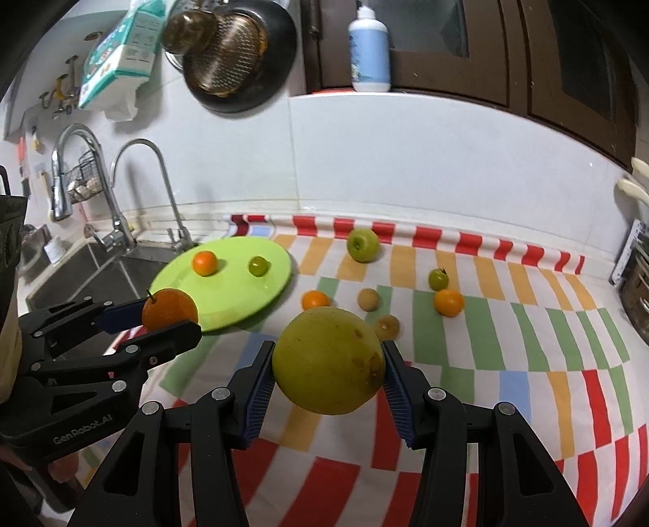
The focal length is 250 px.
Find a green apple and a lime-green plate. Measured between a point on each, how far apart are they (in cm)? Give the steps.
Green apple: at (364, 246), depth ≈ 34.5 cm
Lime-green plate: at (226, 297), depth ≈ 31.4 cm
Gap in the image plane ≈ 19.8 cm
Depth gap = 34.5 - 31.4 = 3.1 cm
Total distance = sqrt(gap in the image plane^2 + depth gap^2) = sqrt(19.8^2 + 3.1^2) = 20.0 cm
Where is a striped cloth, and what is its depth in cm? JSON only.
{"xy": [532, 341], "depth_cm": 22.3}
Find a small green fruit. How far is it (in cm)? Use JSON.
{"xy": [438, 279], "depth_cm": 29.9}
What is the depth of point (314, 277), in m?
0.347
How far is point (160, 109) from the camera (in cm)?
35.5
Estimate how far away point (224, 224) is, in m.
0.488
